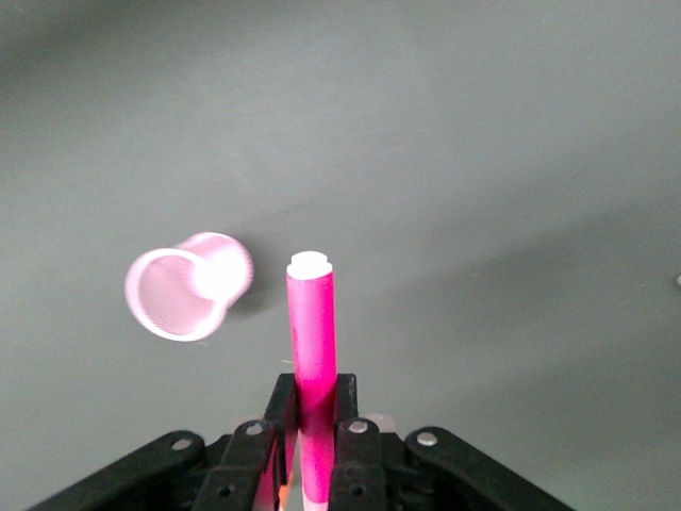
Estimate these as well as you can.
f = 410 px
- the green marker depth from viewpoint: Not visible
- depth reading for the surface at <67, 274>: 48.3 centimetres
